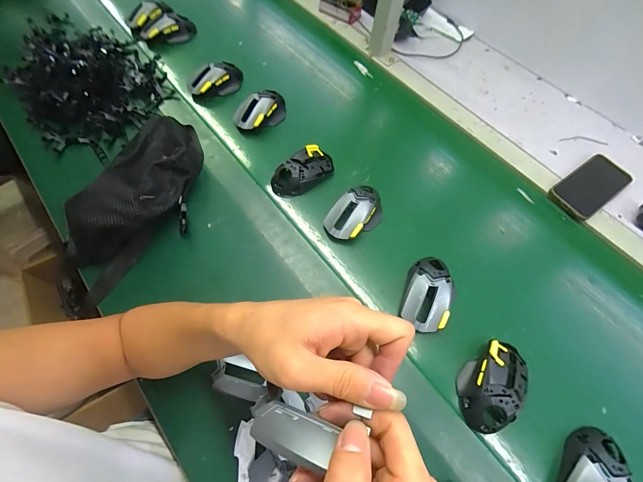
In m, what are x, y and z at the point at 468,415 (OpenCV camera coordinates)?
(0.187, 0.222, 0.385)

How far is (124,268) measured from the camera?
45.2cm

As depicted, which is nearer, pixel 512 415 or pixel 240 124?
pixel 512 415

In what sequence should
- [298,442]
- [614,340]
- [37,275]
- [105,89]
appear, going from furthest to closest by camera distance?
1. [37,275]
2. [105,89]
3. [614,340]
4. [298,442]

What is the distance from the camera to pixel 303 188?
52.2cm

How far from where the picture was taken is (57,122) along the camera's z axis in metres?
0.554

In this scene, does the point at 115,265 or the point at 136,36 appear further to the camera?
the point at 136,36

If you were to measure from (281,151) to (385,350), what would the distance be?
0.483 m

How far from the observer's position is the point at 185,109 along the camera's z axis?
22.97 inches

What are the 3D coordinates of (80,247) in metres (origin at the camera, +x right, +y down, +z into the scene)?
(-0.349, 0.010, 0.431)

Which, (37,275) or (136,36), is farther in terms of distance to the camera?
(37,275)

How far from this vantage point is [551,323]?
444mm

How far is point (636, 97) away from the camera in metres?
0.665

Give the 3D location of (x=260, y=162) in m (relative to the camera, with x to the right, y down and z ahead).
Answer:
(-0.119, -0.153, 0.583)

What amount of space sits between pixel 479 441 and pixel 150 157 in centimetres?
61.5

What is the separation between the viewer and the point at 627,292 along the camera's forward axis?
0.470 metres

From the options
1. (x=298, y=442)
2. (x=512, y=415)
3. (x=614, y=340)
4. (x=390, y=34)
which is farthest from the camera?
(x=390, y=34)

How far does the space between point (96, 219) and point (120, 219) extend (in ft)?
0.091

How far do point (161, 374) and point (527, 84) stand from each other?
0.864 meters

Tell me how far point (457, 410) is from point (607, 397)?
0.698 feet

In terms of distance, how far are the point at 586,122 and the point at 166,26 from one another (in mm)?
905

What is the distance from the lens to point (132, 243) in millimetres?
440

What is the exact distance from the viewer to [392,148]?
74.5 centimetres
